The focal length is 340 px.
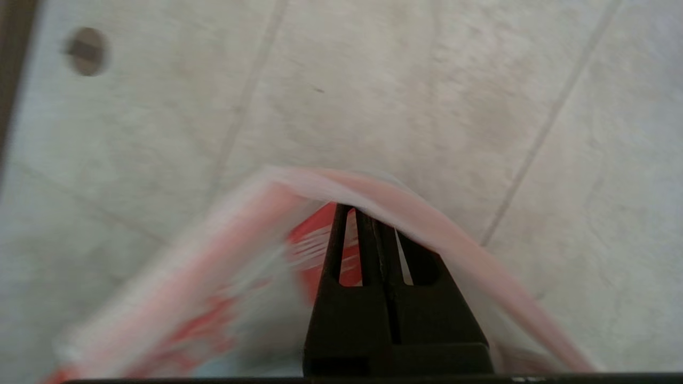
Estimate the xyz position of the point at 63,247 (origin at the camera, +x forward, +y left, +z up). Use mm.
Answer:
(471, 389, -78)

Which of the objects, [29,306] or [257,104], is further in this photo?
[29,306]

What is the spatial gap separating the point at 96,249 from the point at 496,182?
512mm

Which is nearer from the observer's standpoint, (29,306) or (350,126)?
(350,126)

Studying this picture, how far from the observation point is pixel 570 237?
341 mm

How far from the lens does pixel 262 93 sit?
0.40m

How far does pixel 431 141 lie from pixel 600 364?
285 mm

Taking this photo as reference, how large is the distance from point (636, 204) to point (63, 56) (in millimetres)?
680

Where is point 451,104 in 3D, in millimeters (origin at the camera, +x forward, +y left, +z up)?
(357, -112, 91)

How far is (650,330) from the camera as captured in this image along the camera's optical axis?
1.097 feet

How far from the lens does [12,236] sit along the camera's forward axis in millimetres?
486

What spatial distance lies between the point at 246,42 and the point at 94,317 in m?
0.42

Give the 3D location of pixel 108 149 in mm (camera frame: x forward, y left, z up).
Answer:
(443, 306, 56)

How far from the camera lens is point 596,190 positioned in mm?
333

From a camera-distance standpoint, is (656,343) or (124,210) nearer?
(656,343)

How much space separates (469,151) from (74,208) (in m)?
0.51

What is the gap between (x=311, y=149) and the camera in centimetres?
39.0

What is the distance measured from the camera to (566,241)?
34.2 centimetres

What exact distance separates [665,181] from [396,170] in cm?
25.2

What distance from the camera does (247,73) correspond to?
0.40 meters

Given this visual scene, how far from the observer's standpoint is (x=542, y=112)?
340 millimetres
